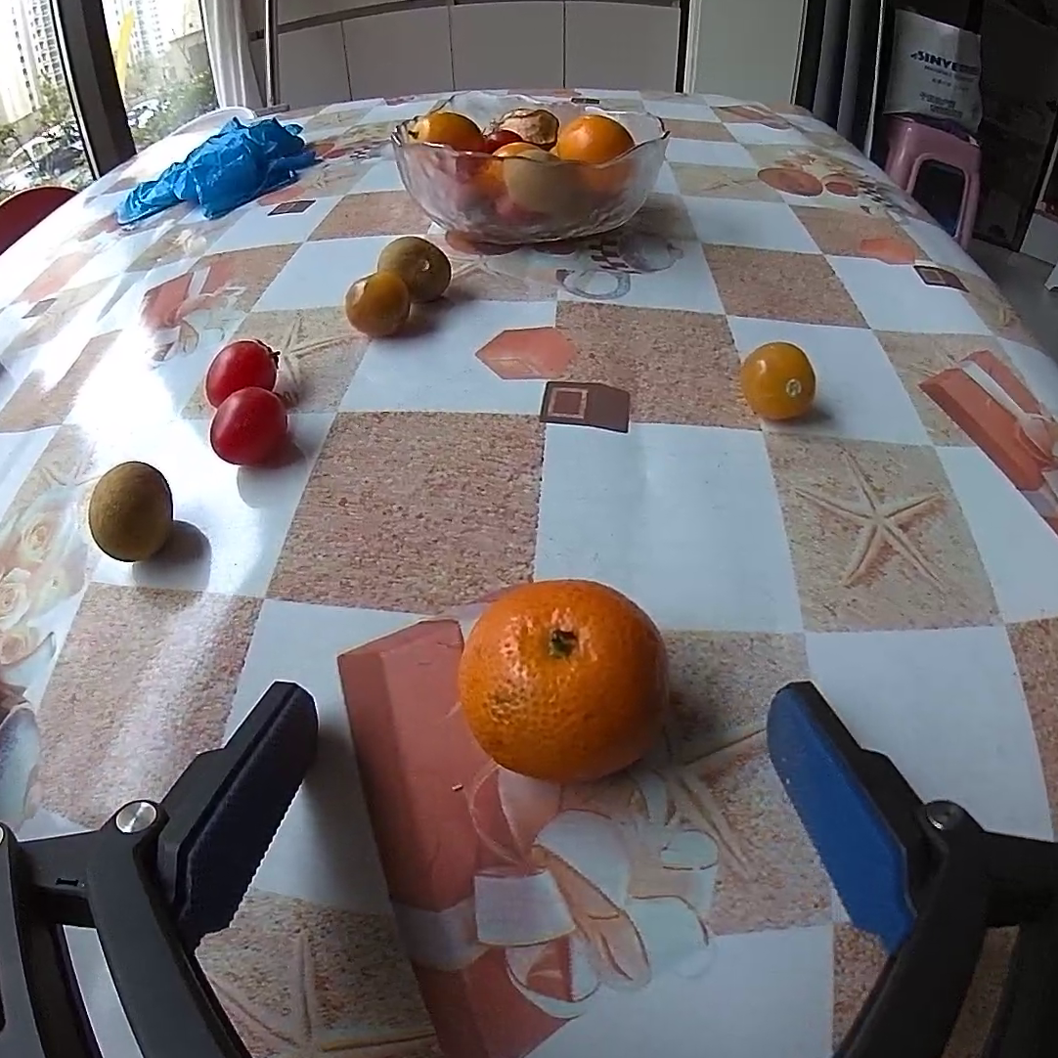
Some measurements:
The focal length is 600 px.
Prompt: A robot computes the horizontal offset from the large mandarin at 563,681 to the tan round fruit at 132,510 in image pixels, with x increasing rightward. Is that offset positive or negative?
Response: negative

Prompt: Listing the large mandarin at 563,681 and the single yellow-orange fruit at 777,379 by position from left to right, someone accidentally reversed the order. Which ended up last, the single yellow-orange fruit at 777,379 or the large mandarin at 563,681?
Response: the large mandarin

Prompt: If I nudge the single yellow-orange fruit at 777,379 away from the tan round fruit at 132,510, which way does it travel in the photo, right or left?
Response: right

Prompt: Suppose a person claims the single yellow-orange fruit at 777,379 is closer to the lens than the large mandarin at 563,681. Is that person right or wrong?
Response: wrong

